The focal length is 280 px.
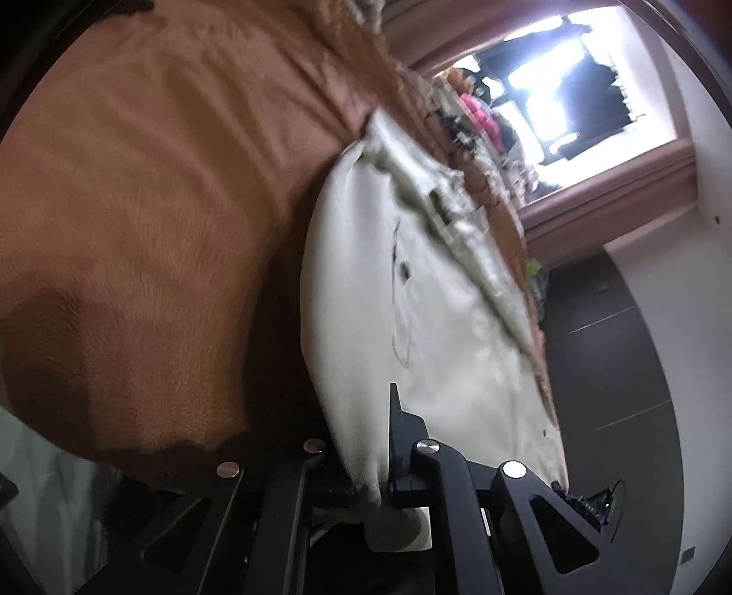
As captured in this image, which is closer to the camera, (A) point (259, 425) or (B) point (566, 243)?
(A) point (259, 425)

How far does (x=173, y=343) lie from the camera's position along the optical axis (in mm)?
93

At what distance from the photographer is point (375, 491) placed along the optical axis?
0.237 ft

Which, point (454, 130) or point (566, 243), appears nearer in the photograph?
point (454, 130)

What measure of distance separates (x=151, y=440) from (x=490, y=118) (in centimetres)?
209.7

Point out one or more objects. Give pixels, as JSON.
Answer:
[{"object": "brown blanket", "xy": [137, 192]}]

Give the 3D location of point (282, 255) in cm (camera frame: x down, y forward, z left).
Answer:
(-3.6, 15.5, 4.9)

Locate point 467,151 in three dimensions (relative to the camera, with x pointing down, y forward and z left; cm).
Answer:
(-55.4, 77.4, -33.3)

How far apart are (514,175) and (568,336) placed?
119.4cm

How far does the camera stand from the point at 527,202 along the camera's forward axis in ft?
5.653

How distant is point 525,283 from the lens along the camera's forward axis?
103.2cm

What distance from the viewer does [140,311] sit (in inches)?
3.34

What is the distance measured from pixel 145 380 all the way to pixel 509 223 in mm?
1119

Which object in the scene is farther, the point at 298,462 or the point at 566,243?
the point at 566,243

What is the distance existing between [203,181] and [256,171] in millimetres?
42

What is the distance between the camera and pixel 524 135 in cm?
192.8

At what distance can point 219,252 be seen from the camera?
0.123m

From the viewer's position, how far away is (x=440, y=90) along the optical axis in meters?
1.194
